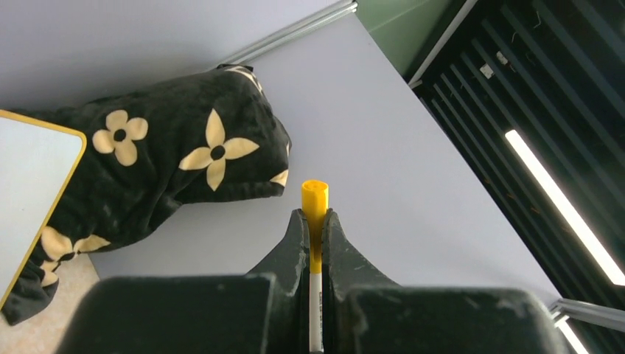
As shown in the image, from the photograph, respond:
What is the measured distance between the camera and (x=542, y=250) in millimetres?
2663

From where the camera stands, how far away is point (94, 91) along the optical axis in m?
0.745

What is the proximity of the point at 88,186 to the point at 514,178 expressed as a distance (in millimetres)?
2847

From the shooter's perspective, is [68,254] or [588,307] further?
[588,307]

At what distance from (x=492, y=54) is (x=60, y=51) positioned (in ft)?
8.075

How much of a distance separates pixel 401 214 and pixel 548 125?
191.3 cm

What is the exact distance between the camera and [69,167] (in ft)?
1.338

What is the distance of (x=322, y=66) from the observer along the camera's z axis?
0.894 metres

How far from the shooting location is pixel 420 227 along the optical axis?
83.6cm

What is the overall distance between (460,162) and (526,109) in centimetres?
168.9

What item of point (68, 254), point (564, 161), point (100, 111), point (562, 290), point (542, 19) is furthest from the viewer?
point (562, 290)

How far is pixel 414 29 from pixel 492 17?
552mm

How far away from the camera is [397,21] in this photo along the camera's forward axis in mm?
1854

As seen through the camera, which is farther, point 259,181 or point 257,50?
point 257,50

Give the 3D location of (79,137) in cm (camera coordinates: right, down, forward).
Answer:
(-30.2, -5.0, 39.9)

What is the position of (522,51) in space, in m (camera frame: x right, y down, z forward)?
(1.334, -0.820, 2.054)

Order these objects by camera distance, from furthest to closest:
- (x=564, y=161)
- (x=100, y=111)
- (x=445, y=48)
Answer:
(x=445, y=48)
(x=564, y=161)
(x=100, y=111)

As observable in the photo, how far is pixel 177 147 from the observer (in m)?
0.628

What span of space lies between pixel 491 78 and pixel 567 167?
802mm

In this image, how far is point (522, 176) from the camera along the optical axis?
250.4 cm

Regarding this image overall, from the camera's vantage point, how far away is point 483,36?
7.391ft

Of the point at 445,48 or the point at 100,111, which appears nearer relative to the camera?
the point at 100,111

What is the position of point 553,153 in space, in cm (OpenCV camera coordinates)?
(163.4, -16.1, 217.8)
